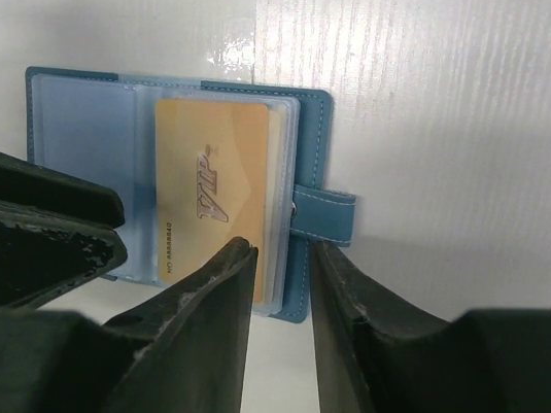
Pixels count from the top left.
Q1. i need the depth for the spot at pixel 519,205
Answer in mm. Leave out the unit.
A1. 150

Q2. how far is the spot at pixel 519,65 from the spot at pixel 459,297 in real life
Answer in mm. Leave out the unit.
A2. 92

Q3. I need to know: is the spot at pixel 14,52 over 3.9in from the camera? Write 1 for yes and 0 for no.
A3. 1

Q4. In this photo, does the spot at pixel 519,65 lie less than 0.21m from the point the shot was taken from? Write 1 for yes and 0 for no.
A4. 1

